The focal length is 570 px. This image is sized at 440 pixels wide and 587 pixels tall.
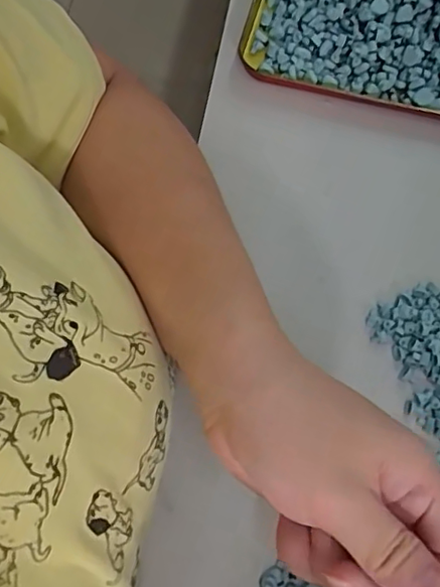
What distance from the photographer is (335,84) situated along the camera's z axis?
354 mm

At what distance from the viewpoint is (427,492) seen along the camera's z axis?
0.687ft

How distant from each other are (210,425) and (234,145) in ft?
0.69

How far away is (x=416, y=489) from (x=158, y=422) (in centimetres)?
11.2

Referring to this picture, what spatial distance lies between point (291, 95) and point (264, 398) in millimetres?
229

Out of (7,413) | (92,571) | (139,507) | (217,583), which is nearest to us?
(7,413)

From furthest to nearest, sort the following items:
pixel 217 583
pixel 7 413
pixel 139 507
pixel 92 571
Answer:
pixel 217 583, pixel 139 507, pixel 92 571, pixel 7 413

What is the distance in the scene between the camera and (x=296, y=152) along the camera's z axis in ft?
1.22

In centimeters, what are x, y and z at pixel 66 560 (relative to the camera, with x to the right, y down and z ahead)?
(-5.4, 9.5, 21.6)

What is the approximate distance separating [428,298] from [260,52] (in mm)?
196

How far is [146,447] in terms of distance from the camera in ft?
0.83

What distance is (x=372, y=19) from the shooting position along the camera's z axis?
35.2 centimetres

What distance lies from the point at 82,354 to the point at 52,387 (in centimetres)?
1.8

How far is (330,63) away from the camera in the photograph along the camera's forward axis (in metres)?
0.36

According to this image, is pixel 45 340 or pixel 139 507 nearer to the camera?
pixel 45 340

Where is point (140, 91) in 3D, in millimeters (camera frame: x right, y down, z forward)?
(-45, -116, 324)

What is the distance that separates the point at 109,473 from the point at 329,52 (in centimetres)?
28.6

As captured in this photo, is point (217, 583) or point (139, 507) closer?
point (139, 507)

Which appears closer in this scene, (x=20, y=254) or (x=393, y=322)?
(x=20, y=254)

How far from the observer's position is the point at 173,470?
306 mm

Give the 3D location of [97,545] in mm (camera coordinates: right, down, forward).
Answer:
(-45, 94, 227)

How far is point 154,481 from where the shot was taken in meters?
0.26

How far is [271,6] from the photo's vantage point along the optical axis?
0.38 metres
